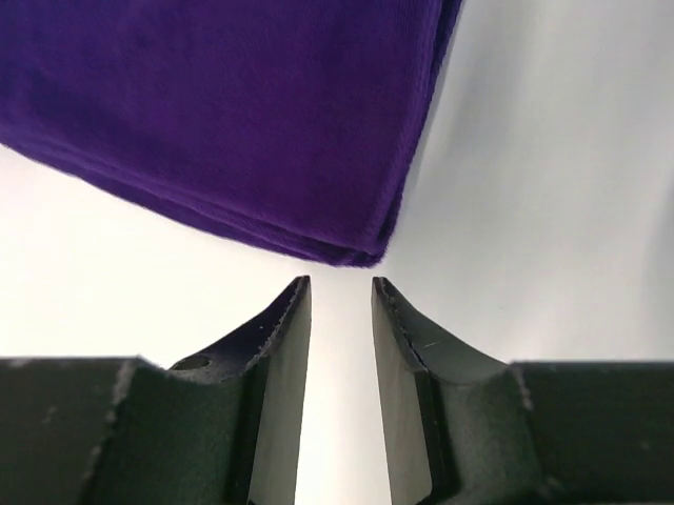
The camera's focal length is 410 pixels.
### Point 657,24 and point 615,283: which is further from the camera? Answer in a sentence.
I'd go with point 615,283.

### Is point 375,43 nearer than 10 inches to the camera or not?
Yes

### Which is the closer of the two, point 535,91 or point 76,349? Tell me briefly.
Should be point 535,91.

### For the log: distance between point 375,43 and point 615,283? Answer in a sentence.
I'd say 5.3 inches.

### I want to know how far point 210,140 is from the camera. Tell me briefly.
Close to 8.2 inches.

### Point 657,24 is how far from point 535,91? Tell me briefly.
~1.5 inches

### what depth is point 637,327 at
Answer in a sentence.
Point 637,327 sits about 6.4 inches away.

